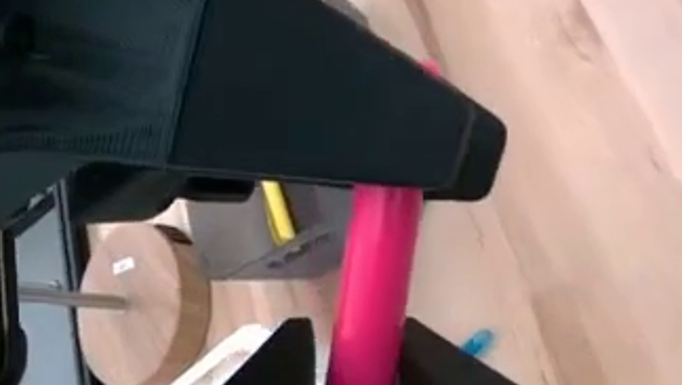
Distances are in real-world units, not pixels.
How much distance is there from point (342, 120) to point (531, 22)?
1.217ft

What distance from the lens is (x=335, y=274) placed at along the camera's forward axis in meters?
0.471

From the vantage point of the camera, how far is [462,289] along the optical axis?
1.360ft

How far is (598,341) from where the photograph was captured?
362 mm

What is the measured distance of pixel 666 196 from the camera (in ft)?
1.178

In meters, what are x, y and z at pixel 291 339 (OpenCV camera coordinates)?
(-0.007, 0.021, 0.095)

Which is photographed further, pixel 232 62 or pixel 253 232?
pixel 253 232

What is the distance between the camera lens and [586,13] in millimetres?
407

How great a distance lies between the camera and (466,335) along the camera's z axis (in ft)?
1.332

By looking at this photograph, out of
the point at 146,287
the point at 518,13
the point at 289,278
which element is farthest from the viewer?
the point at 146,287

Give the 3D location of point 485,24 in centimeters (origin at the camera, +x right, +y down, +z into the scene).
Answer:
(9.0, -10.6, 44.5)

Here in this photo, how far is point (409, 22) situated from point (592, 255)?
20.5cm

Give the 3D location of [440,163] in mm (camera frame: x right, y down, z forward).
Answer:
(12, -4, 87)

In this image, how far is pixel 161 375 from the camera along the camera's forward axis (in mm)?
525

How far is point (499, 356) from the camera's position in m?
0.391

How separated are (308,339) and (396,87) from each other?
37 millimetres

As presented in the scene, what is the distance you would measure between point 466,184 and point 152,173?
0.062 m

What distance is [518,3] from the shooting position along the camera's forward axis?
0.434 meters

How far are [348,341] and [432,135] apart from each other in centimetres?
3.0

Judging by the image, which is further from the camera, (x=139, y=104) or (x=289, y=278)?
(x=289, y=278)

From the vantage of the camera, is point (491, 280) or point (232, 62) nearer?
point (232, 62)

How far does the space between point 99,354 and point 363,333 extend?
530 mm

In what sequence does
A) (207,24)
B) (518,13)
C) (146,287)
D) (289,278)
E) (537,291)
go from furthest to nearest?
(146,287), (289,278), (518,13), (537,291), (207,24)
